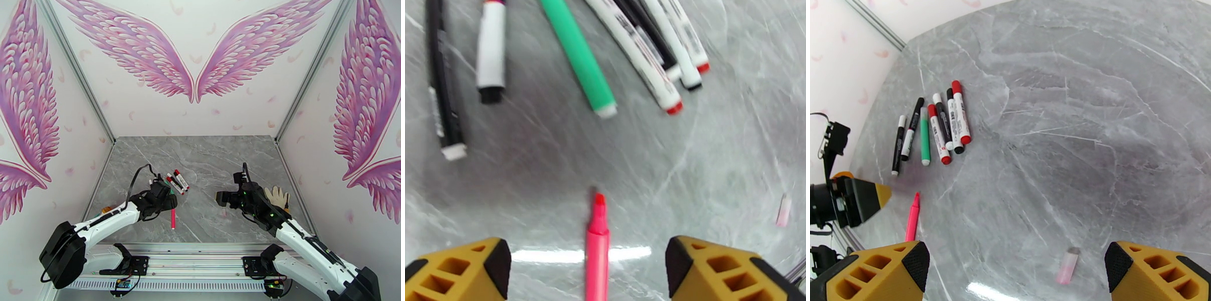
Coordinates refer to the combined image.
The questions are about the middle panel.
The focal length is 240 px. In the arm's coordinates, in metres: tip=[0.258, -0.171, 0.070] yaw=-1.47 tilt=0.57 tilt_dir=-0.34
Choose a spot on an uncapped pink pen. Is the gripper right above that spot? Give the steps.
Uncapped pink pen: at (597, 251)
Where the gripper would land: (566, 208)
Error right in the image ≈ 0.017 m
Error up in the image ≈ -0.029 m
Image right, in the arm's axes = (cos(yaw), sin(yaw)) = (cos(-1.47), sin(-1.47)) = (0.101, -0.995)
Image up, in the arm's axes = (-sin(yaw), cos(yaw)) = (0.995, 0.101)
Move = error right × image right + error up × image up = 0.017 × (0.101, -0.995) + (-0.029) × (0.995, 0.101) = (-0.027, -0.020) m
Target = tip + move = (0.258, -0.171) + (-0.027, -0.020) = (0.231, -0.191) m
Distance to move = √((-0.027)² + (-0.020)²) = 0.034 m
Lined up (within 0.02 m)? 0.034 ≥ 0.02, so no
